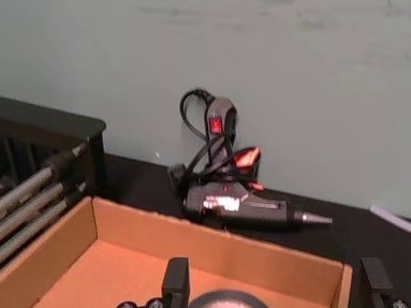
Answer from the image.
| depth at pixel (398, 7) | 11.3 inches |
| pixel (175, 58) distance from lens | 15.0 inches |
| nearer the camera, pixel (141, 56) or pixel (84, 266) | Pixel (84, 266) |
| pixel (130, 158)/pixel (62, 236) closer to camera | Pixel (62, 236) |
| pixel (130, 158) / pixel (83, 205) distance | 5.7 inches |
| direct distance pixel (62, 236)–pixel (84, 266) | 1.2 inches |
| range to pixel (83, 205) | 12.8 inches |
